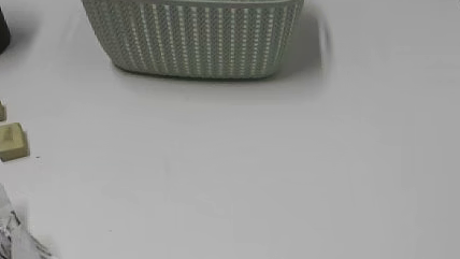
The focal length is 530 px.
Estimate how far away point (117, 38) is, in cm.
47.4
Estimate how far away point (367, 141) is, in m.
0.467
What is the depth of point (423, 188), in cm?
43.5
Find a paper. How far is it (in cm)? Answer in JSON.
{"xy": [3, 236], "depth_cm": 37.9}
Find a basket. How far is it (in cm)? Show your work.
Location: (180, 22)
Endpoints: (90, 23), (295, 23)
Apparent size = 295 - 90 = 205 px
Physical size ≈ 18.1 cm
Distance from the camera = focal length · physical size / apparent size = 530 · 18.1 / 205 = 46.8 cm
